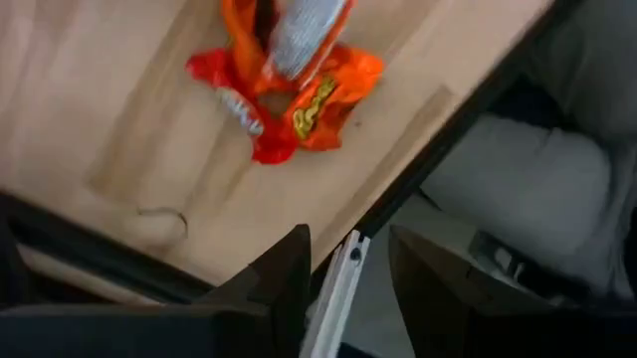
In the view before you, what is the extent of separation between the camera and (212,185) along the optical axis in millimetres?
240

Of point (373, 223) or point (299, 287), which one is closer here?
point (299, 287)

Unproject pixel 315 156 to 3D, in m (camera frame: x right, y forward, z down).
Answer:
(-0.005, 0.242, -0.019)

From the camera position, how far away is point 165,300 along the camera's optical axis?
0.259m

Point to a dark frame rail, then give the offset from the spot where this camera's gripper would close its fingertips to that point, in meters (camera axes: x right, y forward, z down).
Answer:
(432, 156), offset (0.078, 0.147, -0.039)

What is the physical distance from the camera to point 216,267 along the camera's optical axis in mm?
270

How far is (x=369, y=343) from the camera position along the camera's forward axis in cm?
33.9

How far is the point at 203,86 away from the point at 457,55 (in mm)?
176

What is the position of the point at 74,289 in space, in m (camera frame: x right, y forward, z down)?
(-0.192, 0.247, 0.084)

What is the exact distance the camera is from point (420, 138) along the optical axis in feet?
0.813

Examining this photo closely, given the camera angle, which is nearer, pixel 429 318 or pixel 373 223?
pixel 429 318

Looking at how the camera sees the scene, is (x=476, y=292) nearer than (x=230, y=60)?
Yes

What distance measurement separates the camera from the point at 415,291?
0.083 metres

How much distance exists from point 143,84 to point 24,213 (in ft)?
0.415

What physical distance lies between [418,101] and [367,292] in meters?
0.181

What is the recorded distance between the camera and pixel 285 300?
6.6cm

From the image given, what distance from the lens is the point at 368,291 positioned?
30.7 cm

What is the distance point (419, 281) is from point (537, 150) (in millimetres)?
410
